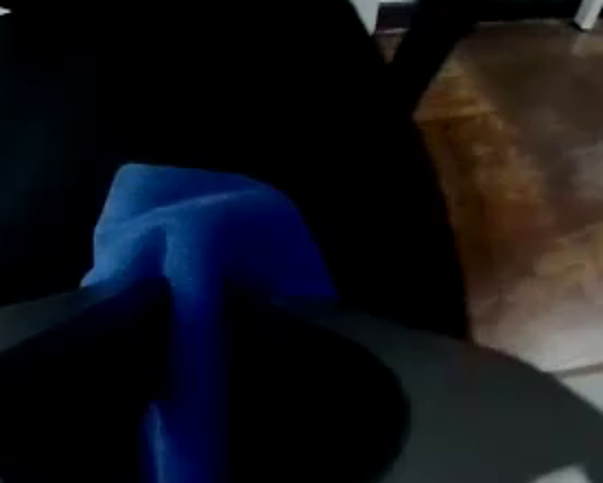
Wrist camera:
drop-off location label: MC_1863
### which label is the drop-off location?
MC_1863

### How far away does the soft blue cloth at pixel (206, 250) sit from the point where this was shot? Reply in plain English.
It's 4.1 inches away.

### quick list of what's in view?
blue cloth, black surface, grey gripper part, brown floor

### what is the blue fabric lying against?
The blue fabric is lying against a black surface.

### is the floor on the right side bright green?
no, it's brown

